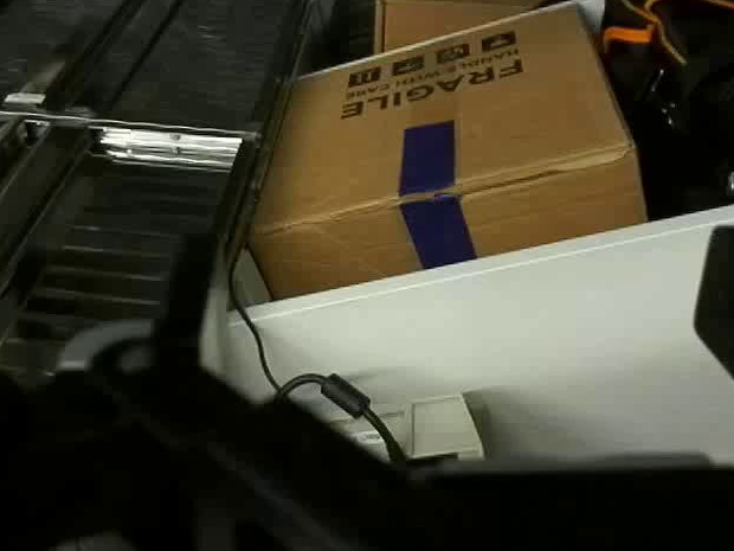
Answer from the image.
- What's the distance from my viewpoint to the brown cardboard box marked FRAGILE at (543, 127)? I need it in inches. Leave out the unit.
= 29.5
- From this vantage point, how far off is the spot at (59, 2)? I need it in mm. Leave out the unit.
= 1112
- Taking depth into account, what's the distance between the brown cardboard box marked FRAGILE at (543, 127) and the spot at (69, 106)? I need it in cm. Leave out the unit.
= 46.8
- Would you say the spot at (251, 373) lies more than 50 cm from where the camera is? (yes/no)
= yes
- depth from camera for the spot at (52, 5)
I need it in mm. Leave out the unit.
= 1106
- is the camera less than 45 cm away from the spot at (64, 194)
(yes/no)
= no
